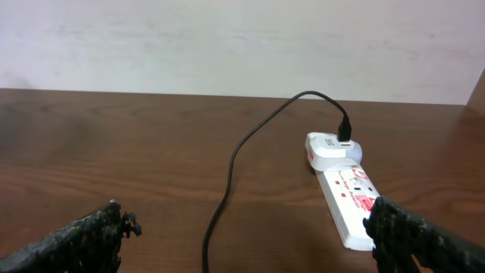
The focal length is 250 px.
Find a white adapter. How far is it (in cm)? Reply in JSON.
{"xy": [351, 193], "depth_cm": 30.8}
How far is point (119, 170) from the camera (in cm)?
37.5
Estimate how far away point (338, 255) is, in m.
0.262
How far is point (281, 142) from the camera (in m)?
0.448
